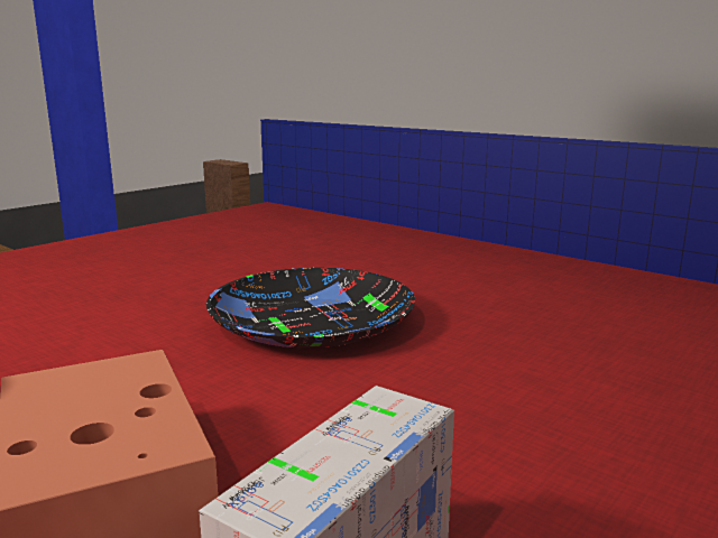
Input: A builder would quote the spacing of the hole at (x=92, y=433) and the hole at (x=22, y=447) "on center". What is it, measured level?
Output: about 1.6 inches
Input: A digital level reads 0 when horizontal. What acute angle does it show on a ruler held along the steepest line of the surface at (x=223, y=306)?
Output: about 37 deg
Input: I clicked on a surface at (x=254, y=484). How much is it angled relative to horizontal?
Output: about 0 deg
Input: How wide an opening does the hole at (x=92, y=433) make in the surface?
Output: about 1.1 inches
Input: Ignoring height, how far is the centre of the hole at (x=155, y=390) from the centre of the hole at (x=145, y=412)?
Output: about 1.3 inches
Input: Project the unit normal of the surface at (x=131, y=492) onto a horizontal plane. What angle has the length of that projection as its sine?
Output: about 90 deg
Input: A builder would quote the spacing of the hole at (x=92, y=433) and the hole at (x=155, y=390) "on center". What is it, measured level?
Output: about 2.5 inches
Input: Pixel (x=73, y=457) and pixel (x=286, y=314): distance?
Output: about 16.9 inches
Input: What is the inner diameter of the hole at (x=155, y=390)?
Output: about 0.9 inches
